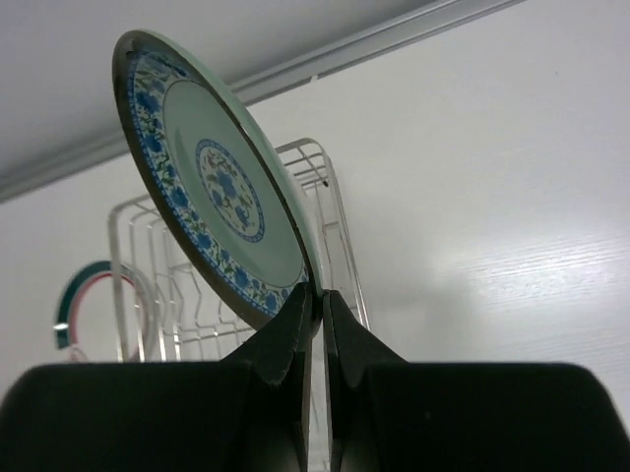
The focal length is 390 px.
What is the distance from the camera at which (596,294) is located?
411 mm

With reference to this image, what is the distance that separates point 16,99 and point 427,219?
0.604 m

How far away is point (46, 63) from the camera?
1.646ft

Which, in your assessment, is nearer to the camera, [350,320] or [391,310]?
[350,320]

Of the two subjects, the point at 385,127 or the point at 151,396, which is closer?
the point at 151,396

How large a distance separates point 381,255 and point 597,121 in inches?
11.23

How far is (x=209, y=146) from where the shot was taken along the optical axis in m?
0.193

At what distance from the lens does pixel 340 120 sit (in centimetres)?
53.1

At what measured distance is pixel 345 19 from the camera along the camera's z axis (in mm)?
526

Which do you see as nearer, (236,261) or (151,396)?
(151,396)

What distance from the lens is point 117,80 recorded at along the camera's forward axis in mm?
177

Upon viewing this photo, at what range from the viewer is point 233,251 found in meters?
0.214

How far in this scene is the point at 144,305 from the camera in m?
0.590

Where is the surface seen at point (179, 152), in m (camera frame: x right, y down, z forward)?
(-0.074, -0.046, 0.200)

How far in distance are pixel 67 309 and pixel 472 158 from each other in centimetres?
67.5

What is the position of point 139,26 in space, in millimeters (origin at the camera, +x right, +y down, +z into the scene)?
(-226, -266, 474)

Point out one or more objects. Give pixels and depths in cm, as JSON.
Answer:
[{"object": "teal patterned plate", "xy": [218, 197], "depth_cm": 20.7}]

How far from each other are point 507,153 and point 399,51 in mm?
200
